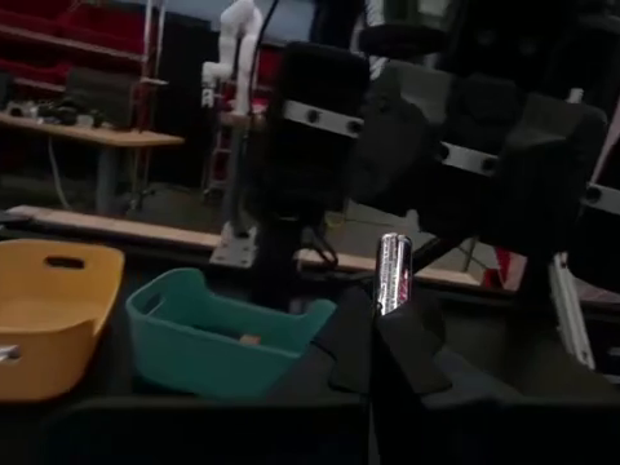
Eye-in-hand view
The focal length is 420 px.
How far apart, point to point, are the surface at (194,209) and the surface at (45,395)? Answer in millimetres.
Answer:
I get 3278 mm.
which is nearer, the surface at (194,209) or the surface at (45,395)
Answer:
It's the surface at (45,395).
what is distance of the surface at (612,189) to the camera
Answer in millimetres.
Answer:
That's 162 mm.
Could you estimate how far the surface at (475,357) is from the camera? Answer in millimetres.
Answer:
It's about 442 mm away.
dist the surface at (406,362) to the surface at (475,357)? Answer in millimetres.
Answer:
I'd say 424 mm.
